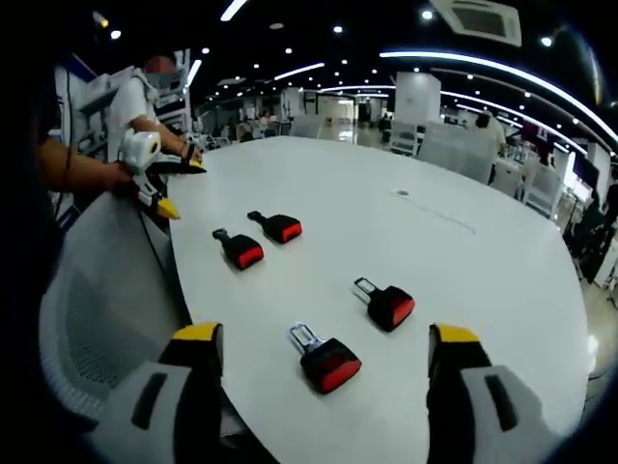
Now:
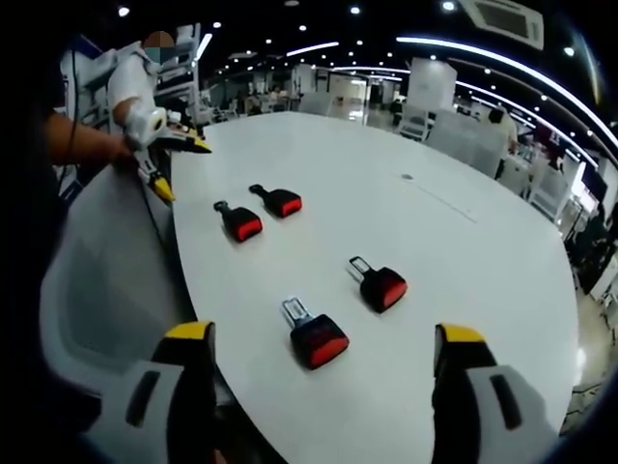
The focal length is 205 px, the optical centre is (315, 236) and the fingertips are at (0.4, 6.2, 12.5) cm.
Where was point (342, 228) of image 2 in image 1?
[343, 250]
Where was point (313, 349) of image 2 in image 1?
[324, 374]
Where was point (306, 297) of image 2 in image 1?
[314, 322]
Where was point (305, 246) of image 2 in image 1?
[308, 271]
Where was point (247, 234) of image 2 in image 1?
[249, 261]
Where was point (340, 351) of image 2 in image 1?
[352, 374]
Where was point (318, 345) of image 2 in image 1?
[329, 369]
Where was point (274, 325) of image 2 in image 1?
[283, 352]
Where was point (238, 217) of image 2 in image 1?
[239, 245]
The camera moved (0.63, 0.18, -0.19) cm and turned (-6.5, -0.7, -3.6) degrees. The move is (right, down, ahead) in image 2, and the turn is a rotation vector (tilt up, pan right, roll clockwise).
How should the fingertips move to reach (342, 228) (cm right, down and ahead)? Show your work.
Match in image 1: (343, 250)
Lens distortion: small
Corrected for the turn = (343, 250) rotated by (6.5, 0.7, 3.6) degrees = (345, 229)
Parallax in x = 345 − 342 = 3 px, too small to triangulate
Estimated depth ≈ 35.9 cm
Right of the camera = (x − centre x) × depth ÷ focal length = (342 − 315) × 35.9 ÷ 205 = 4.7 cm
Down from the camera = (y − centre y) × depth ÷ focal length = (228 − 236) × 35.9 ÷ 205 = -1.4 cm
From the fingertips = (right, down, depth) − fingertips = (4.7, -1.4, 35.9) − (0.4, 6.2, 12.5) = (4.3, -7.6, 23.4) cm
Between the fingers? no
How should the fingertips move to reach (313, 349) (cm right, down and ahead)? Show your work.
Match in image 1: (324, 374)
Lens distortion: too large to triangulate
Estimated depth ≈ 17.6 cm
Right of the camera ≈ -0.2 cm
Down from the camera ≈ 10.9 cm
From the fingertips = (right, down, depth) − fingertips = (-0.2, 10.9, 17.6) − (0.4, 6.2, 12.5) = (-0.6, 4.7, 5.1) cm
Between the fingers? no
